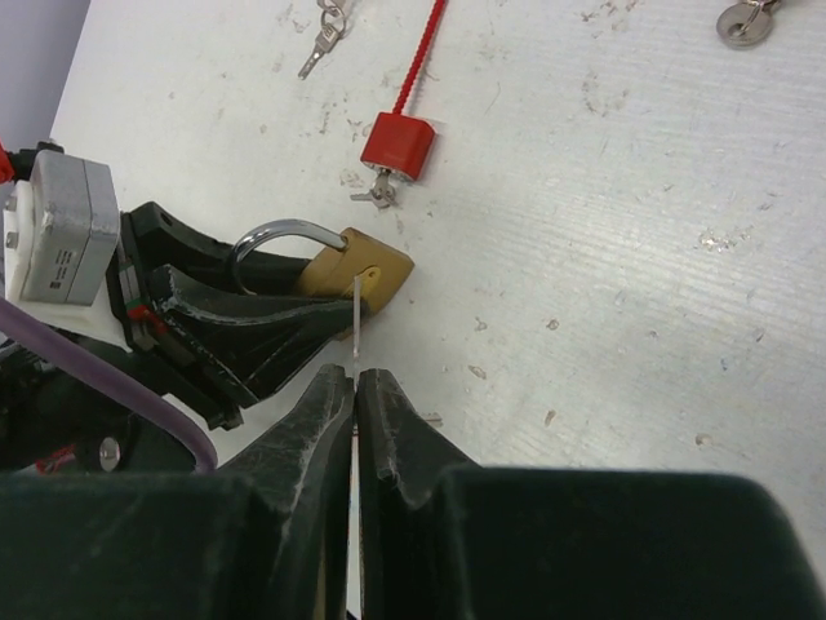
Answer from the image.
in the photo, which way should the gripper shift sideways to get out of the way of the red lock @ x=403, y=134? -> Left
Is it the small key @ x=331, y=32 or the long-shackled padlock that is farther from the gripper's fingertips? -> The small key
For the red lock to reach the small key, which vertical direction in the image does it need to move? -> Up
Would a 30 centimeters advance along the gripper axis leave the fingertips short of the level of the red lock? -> No
